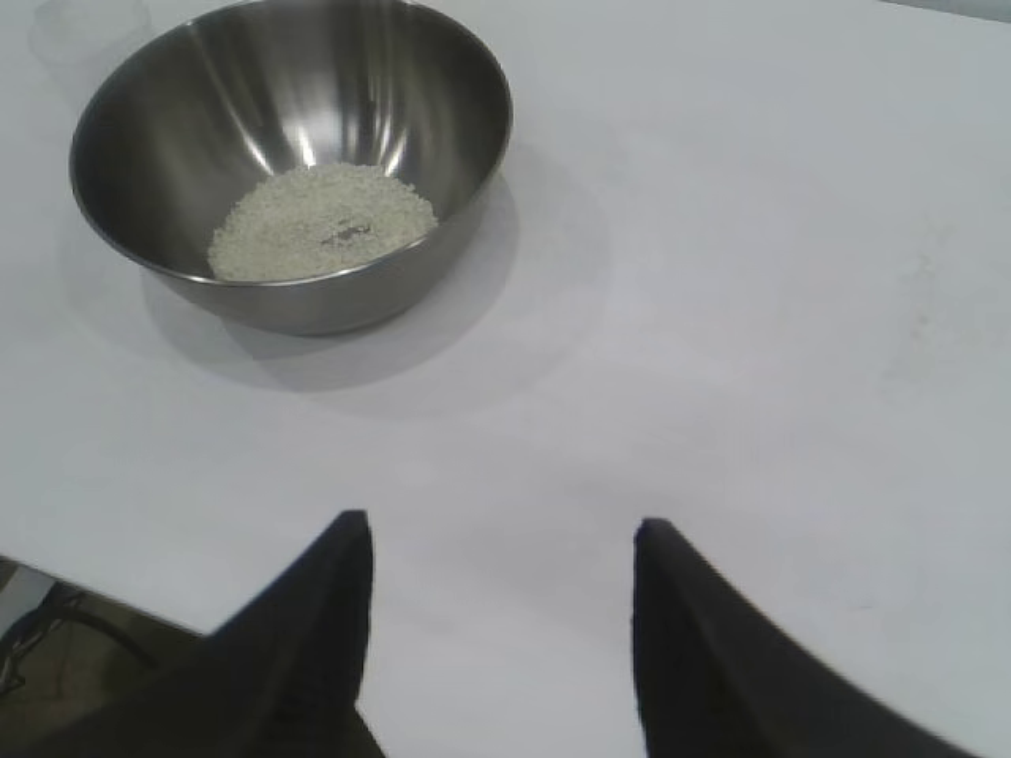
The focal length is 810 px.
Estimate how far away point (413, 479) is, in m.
0.280
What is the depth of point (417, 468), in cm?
28.2
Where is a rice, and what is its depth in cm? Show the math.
Pixel: (332, 217)
Edge pixels: (214, 238), (424, 200)
Apparent span = √((424 − 214)² + (238 − 200)²) = 213 px
Real span ≈ 8.6 cm
Depth = focal length × real span / apparent span = 810 × 8.6 / 213 = 32.7 cm
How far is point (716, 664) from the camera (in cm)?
8.6
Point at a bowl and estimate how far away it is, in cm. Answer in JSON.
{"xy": [264, 87], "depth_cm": 34.4}
